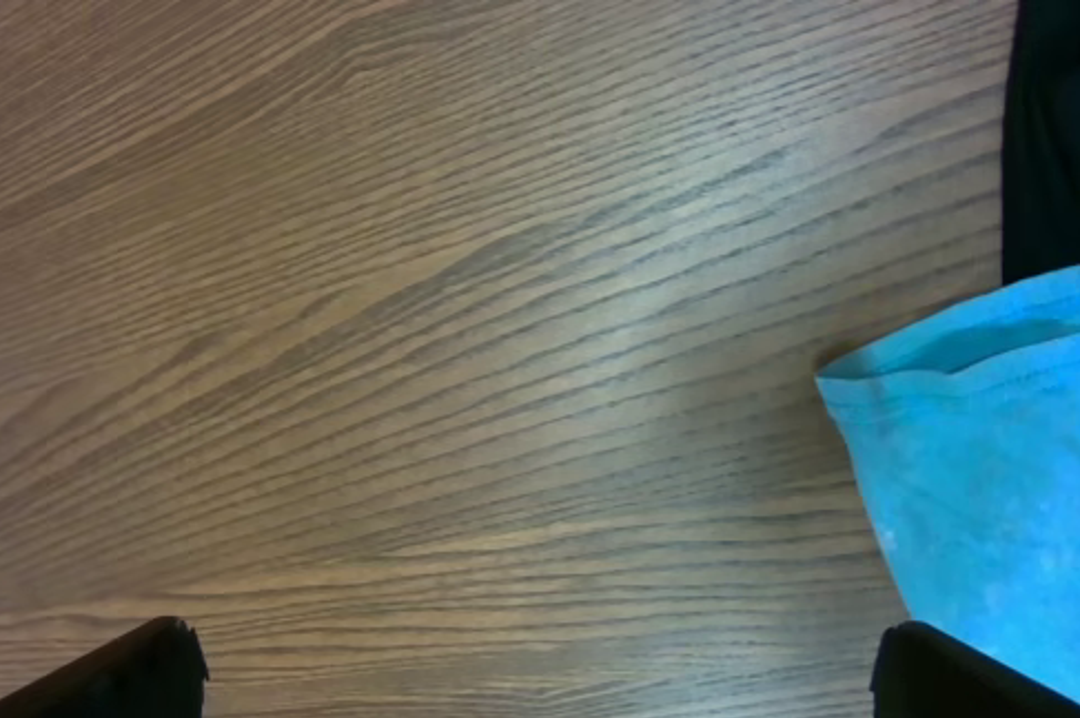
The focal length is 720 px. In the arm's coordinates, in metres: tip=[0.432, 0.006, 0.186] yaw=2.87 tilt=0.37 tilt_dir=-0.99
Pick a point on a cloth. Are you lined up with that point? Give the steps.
Cloth: at (970, 399)
Going straight down, the gripper lands at: (682, 398)
Error right in the image ≈ 0.095 m
Error up in the image ≈ 0.008 m
Image right, in the arm's axes = (cos(yaw), sin(yaw)) = (cos(2.87), sin(2.87)) = (-0.963, 0.268)
Image up, in the arm's axes = (-sin(yaw), cos(yaw)) = (-0.268, -0.963)
Move = error right · image right + error up · image up = 0.095 · (-0.963, 0.268) + 0.008 · (-0.268, -0.963) = (-0.094, 0.018) m
New position = tip + move = (0.432, 0.006) + (-0.094, 0.018) = (0.338, 0.024) m
Length of the move = √((-0.094)² + 0.018²) = 0.096 m
Lined up (within 0.02 m)? 0.096 ≥ 0.02, so no
